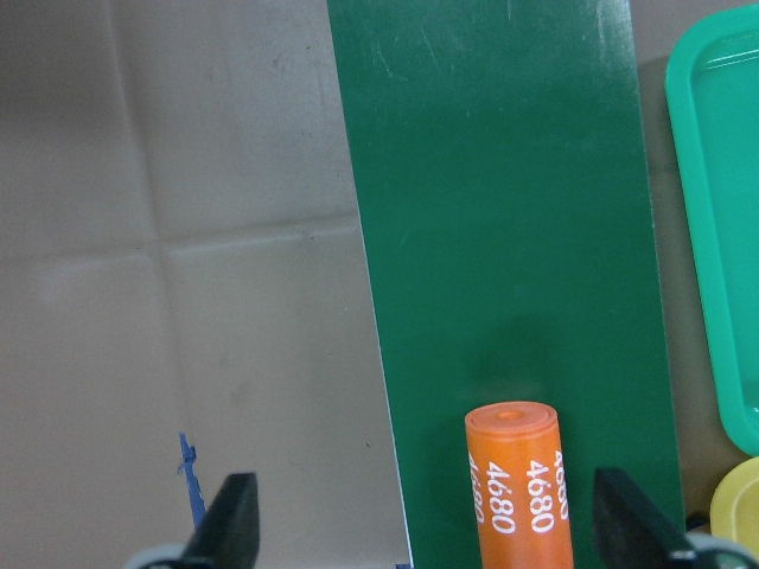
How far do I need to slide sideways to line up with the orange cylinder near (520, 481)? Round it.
Around 5cm to the right.
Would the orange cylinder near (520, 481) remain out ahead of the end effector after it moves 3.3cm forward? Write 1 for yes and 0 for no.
1
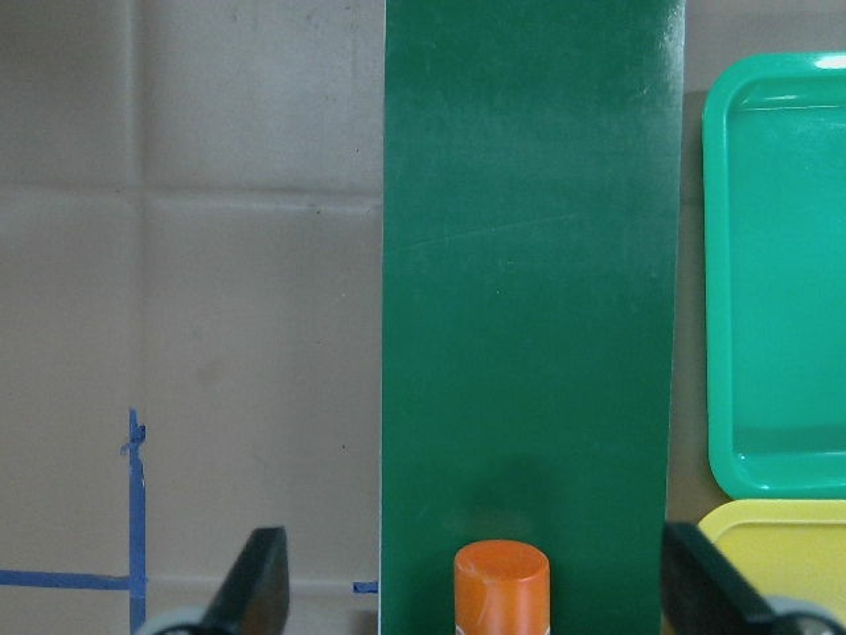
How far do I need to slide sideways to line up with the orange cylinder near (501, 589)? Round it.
Around 2cm to the right.
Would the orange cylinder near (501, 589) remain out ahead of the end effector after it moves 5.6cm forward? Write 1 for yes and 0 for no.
1
